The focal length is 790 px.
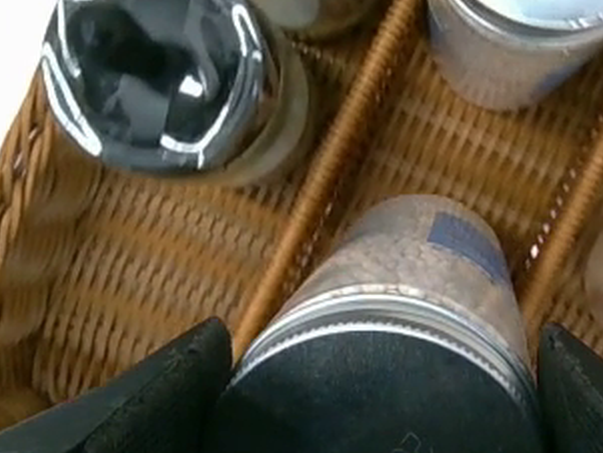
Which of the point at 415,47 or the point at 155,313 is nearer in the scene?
the point at 415,47

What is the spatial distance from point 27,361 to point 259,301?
4.71 inches

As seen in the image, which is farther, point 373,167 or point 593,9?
point 373,167

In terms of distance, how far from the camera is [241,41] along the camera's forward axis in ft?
0.708

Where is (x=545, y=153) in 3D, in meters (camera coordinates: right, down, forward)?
(0.100, -0.030, 0.312)

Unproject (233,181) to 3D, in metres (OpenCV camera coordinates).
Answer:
(-0.022, -0.015, 0.270)

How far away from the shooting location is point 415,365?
0.381ft

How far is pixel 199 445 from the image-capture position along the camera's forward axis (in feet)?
0.424

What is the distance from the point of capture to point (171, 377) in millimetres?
118

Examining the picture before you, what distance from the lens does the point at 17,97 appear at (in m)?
0.351

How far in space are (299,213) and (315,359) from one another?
15.5 cm

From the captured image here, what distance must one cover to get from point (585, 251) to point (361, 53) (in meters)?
0.122

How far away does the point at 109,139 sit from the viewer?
220 mm

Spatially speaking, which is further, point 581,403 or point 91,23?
point 91,23

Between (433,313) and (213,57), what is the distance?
11.7 centimetres

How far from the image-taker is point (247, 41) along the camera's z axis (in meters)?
0.216

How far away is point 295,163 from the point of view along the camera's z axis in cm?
31.4

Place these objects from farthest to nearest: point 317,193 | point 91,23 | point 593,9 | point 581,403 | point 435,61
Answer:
point 435,61, point 317,193, point 91,23, point 593,9, point 581,403

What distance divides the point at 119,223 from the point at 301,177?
0.078 meters

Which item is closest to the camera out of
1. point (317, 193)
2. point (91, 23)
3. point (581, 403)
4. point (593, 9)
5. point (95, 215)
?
point (581, 403)

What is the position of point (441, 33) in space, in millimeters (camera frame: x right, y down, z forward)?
(41, -57, 228)

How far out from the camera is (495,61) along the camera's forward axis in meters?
0.210

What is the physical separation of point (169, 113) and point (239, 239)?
0.394 feet
